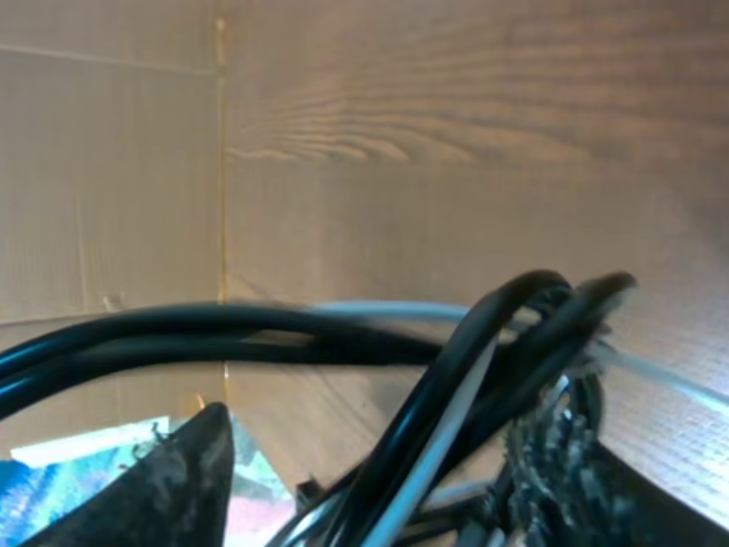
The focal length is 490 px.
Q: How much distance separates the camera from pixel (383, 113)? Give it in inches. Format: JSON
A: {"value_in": 16.5}
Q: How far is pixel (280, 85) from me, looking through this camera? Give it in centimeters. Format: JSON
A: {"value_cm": 59.9}
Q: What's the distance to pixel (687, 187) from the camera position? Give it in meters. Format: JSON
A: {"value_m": 0.222}
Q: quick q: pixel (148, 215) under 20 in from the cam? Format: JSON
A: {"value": false}
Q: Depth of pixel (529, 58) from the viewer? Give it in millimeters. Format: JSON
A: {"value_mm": 289}
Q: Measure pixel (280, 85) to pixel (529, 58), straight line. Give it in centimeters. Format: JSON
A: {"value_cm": 38.3}
